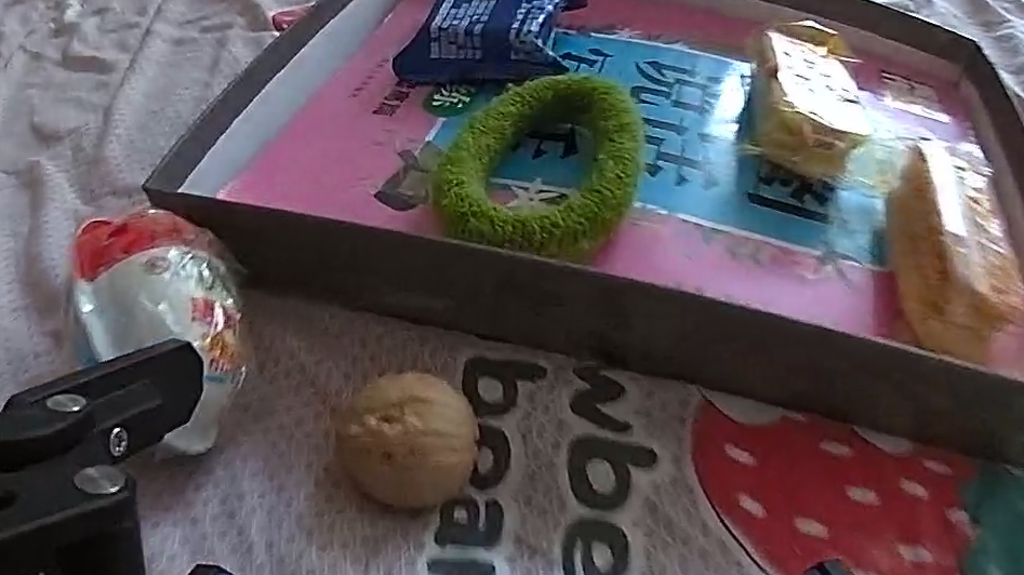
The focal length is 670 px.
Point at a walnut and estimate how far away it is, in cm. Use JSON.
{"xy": [407, 439], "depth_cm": 14.7}
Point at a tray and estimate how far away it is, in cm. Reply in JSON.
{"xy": [638, 325], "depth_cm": 16.6}
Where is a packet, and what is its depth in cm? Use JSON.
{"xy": [158, 313], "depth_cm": 13.7}
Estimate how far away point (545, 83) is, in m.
0.216
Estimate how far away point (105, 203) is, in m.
0.215
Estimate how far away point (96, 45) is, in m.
0.293
